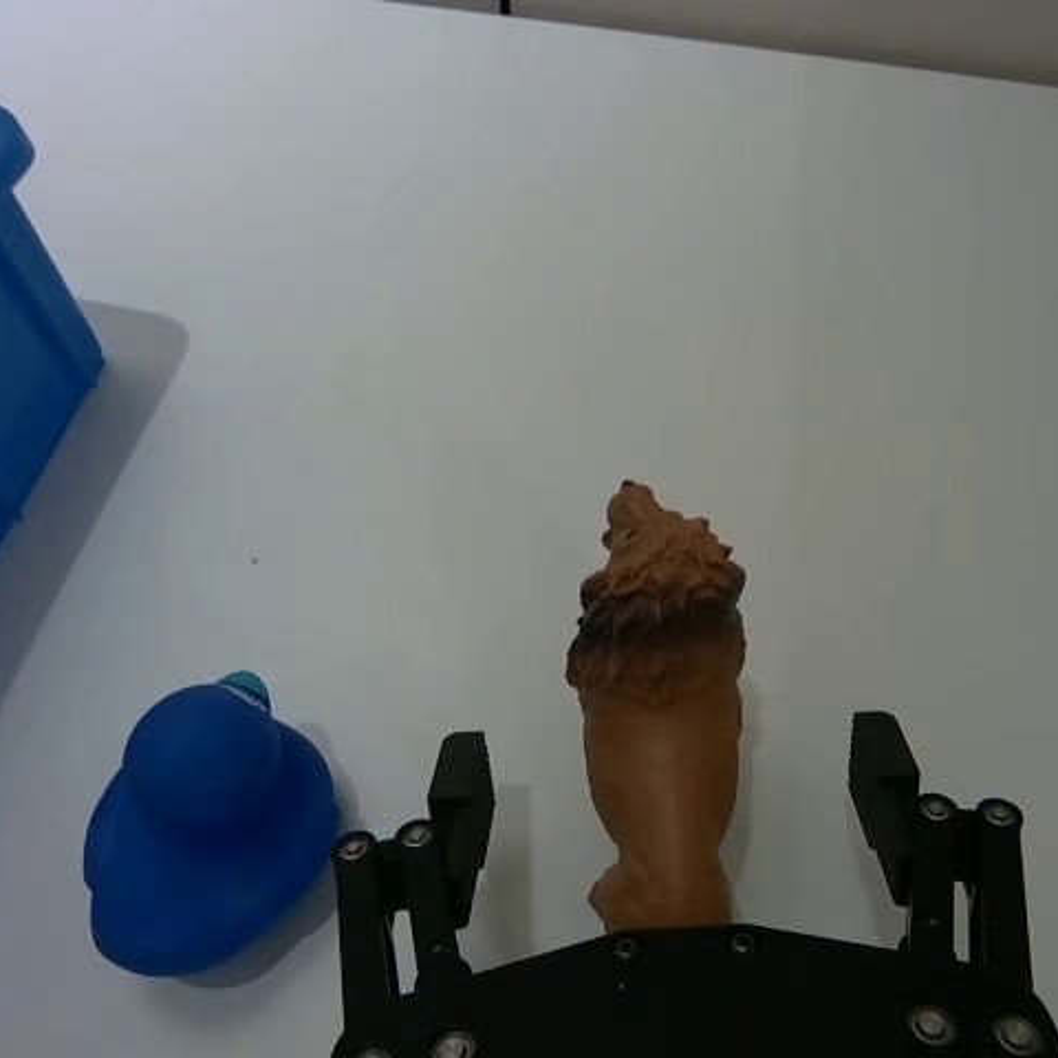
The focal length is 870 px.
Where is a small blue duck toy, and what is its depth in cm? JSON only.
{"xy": [203, 827], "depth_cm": 15.4}
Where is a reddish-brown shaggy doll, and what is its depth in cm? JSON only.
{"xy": [660, 686], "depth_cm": 15.1}
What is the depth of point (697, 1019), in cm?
10.3
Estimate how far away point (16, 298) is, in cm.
21.4
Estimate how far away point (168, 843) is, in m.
0.158
